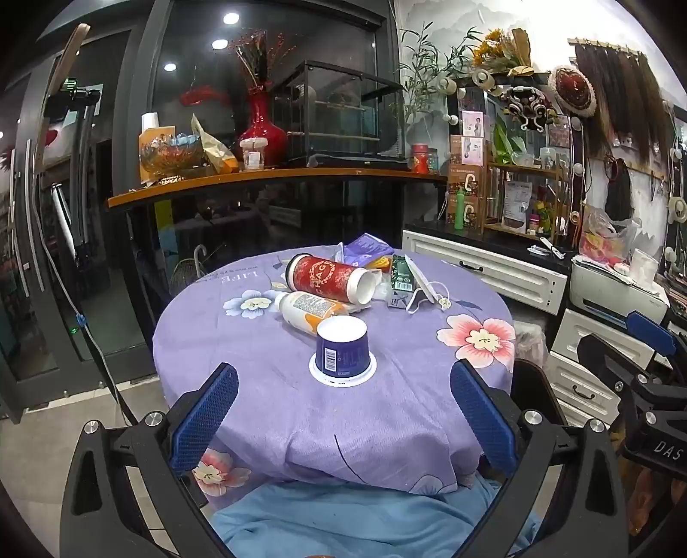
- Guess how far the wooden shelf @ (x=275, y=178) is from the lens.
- 81.7 centimetres
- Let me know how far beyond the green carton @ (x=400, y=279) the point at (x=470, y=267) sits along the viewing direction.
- 46.7 centimetres
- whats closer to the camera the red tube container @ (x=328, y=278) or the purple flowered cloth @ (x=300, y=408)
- the purple flowered cloth
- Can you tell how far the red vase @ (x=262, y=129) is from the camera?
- 97.5 centimetres
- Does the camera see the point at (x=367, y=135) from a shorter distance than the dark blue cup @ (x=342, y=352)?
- no
